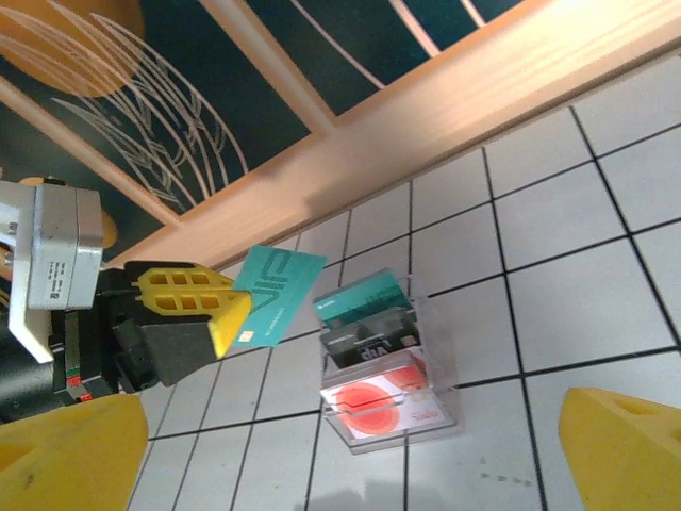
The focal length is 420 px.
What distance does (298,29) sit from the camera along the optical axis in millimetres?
477

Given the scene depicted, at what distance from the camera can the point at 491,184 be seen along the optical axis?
461mm

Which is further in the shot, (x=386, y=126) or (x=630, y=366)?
(x=386, y=126)

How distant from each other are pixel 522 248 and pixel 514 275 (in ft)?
0.10

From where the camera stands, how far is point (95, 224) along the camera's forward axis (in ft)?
0.56

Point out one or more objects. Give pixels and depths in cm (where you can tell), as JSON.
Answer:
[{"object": "teal credit card", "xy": [279, 295], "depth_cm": 27.0}, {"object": "clear plastic stand", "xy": [436, 352]}]

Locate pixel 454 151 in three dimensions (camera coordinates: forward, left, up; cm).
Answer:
(55.9, -15.3, 14.4)

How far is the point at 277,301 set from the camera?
27.3 cm

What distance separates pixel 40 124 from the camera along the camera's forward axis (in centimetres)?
62.1

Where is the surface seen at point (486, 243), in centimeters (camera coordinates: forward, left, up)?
(41.6, -14.5, 1.7)

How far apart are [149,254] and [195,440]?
428 mm

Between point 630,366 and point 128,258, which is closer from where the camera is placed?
point 630,366

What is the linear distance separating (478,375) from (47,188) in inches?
12.28

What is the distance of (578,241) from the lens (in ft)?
1.16

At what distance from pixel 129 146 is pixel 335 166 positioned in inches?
12.45

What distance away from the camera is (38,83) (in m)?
0.57

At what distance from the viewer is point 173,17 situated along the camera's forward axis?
1.589 feet
